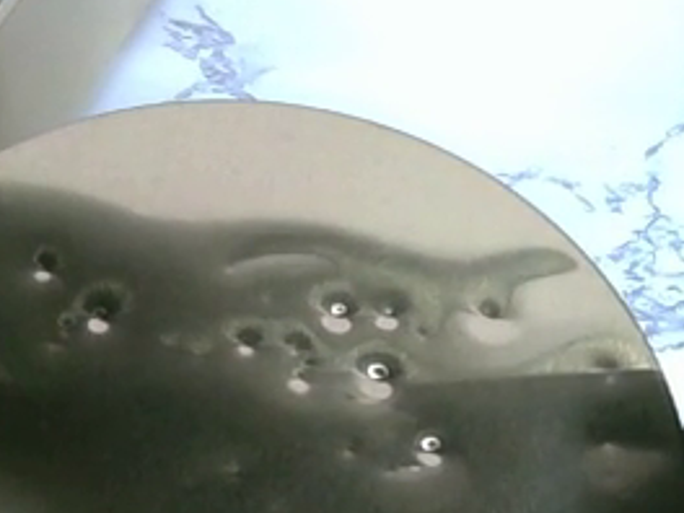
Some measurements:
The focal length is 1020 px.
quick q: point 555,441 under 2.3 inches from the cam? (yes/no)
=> No.
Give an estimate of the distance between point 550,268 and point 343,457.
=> Around 1.1 inches.
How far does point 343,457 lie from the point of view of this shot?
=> Around 3.4 inches.
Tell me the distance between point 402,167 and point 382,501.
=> Around 1.4 inches.
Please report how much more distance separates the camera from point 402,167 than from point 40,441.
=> Around 0.9 inches.
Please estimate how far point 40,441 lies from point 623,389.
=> Around 2.0 inches.
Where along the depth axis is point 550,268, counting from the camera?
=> Around 3.9 inches.
